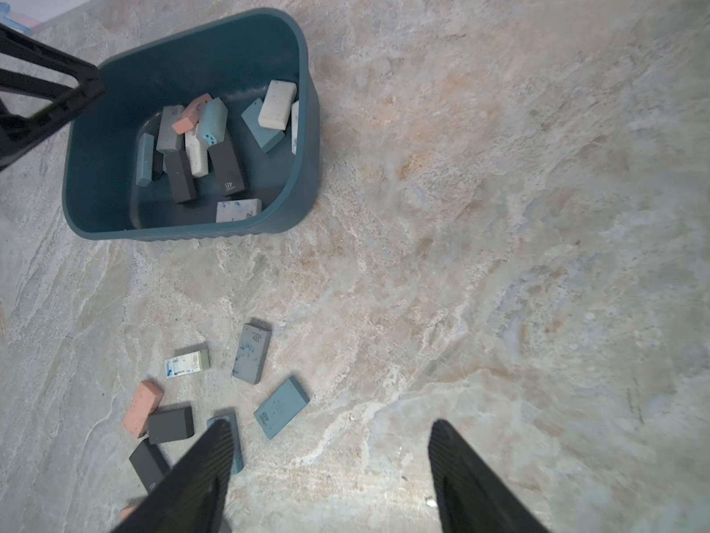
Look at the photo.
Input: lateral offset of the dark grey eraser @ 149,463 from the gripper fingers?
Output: Left 17.2 cm.
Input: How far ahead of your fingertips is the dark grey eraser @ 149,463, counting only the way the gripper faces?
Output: 10.9 cm.
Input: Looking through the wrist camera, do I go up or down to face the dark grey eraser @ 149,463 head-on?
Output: Down.
